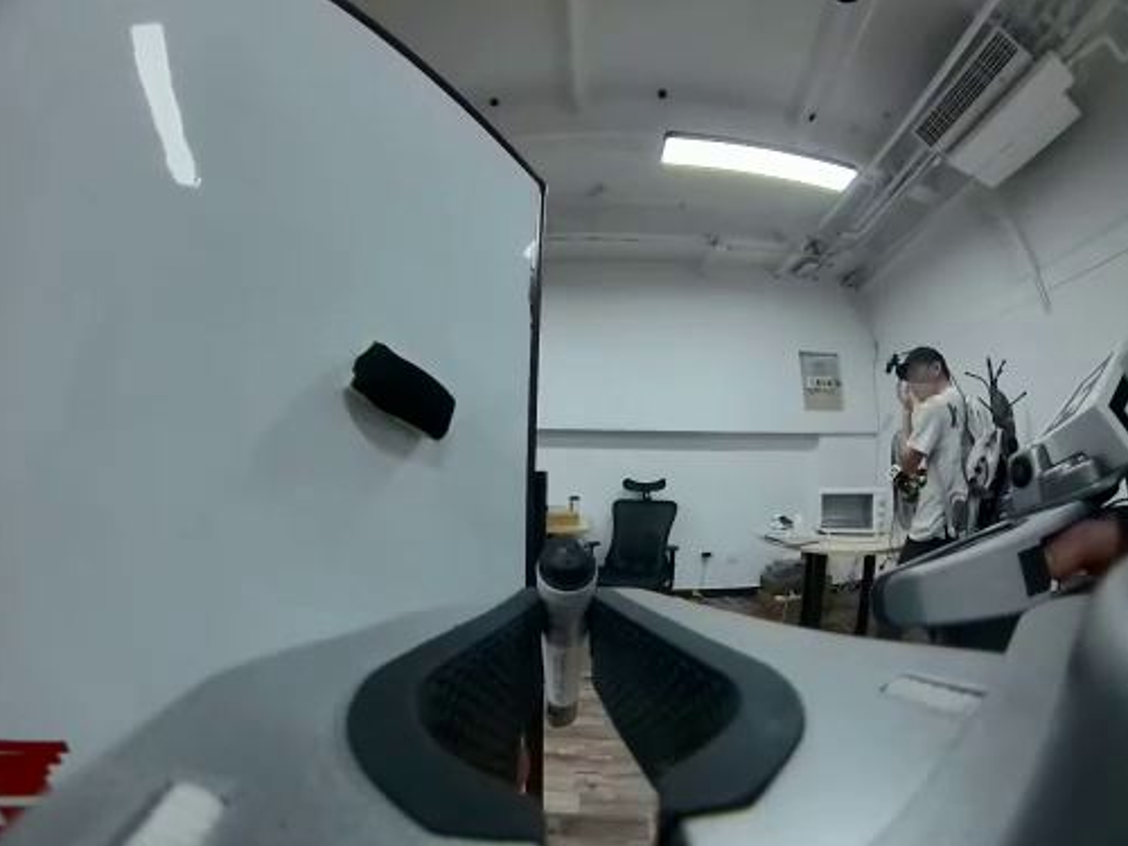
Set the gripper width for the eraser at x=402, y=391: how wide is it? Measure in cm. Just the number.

5.6

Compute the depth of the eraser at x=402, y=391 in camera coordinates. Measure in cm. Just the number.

31.5

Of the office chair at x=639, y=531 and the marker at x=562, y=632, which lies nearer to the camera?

marker

